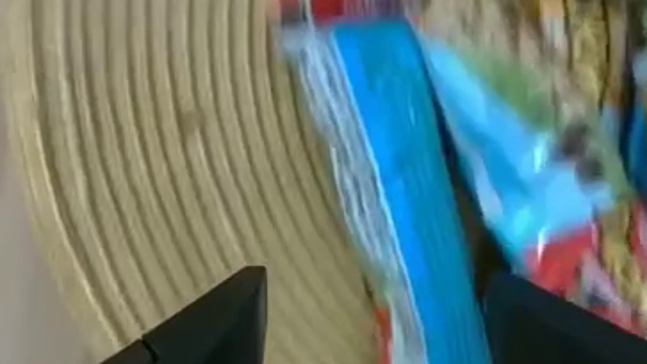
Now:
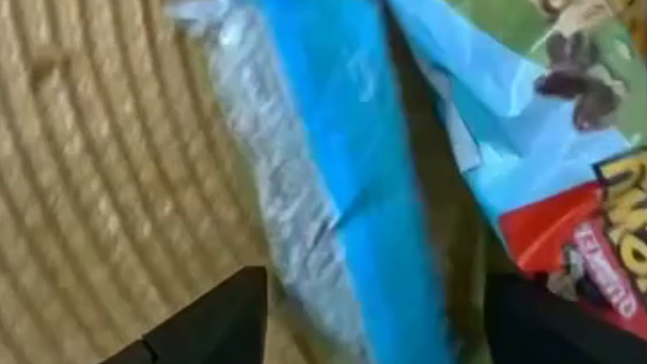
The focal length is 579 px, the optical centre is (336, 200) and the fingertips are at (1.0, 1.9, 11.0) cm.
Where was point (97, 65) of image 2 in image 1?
[222, 125]
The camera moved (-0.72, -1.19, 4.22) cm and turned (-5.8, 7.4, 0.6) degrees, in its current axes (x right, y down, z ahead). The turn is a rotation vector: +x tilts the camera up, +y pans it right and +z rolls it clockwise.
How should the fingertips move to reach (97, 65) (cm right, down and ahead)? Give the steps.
Same point in image 1: (222, 125)
Lens distortion: small
Without the rotation = (222, 125) rotated by (5.8, -7.4, -0.6) degrees = (138, 62)
Shift in x = 138 − 97 = 41 px
Pixels from centre = 138 − 336 = -198 px
Depth = (focal length × move right − pixels from centre × move ahead) / shift = (579 × (-0.72) − (-198) × 4.22) / 41 = (-416.88 − (-835.56)) / 41 = 418.68 / 41 = 10.2 cm
Right of the camera = (x − centre x) × depth / focal length = (97 − 336) × 10.2 / 579 = -4.2 cm
Down from the camera = (y − centre y) × depth / focal length = (65 − 200) × 10.2 / 579 = -2.4 cm
From the fingertips = (right, down, depth) − fingertips = (-4.2, -2.4, 10.2) − (1.0, 1.9, 11.0) = (-5.2, -4.3, -0.8) cm
Would the fingertips close on that exact spot? no
